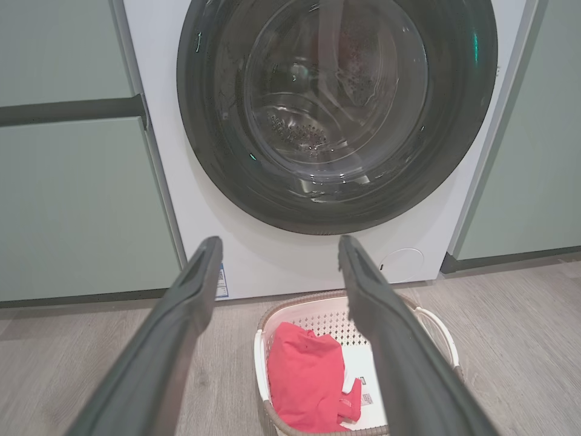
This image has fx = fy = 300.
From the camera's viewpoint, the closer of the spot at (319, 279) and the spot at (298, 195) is the spot at (298, 195).
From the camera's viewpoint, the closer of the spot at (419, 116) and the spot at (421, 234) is the spot at (419, 116).
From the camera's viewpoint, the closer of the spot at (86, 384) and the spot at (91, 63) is the spot at (91, 63).
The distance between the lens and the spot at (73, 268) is 0.624 meters.
